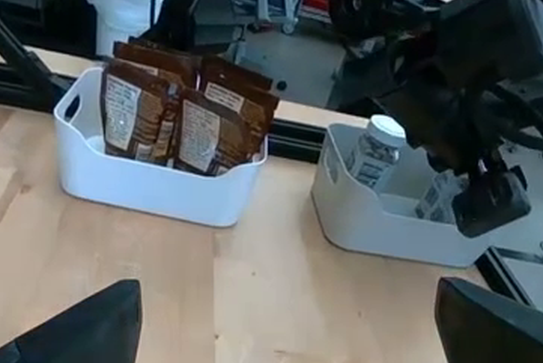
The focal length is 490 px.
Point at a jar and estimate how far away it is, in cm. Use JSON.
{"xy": [373, 158], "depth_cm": 50.8}
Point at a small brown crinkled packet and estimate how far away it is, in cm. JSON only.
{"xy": [212, 133], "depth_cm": 44.7}
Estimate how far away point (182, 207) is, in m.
0.466
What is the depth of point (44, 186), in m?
0.470
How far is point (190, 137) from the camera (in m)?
0.456
